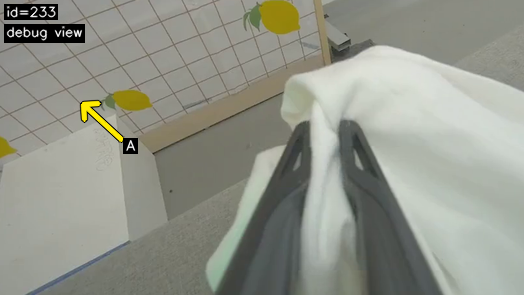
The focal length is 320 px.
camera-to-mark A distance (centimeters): 64.4
